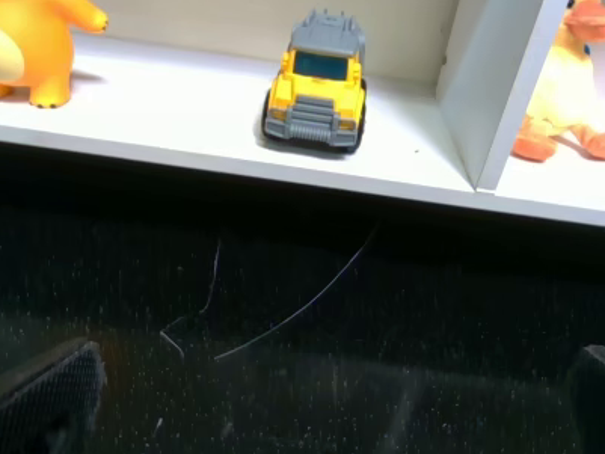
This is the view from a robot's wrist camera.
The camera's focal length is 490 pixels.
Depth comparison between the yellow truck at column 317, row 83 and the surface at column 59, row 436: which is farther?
The yellow truck at column 317, row 83
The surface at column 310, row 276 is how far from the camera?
0.362m
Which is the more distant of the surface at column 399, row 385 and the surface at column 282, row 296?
The surface at column 282, row 296
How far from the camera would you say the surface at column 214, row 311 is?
0.319m
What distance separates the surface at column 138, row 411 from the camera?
0.252m
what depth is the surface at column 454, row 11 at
0.432m
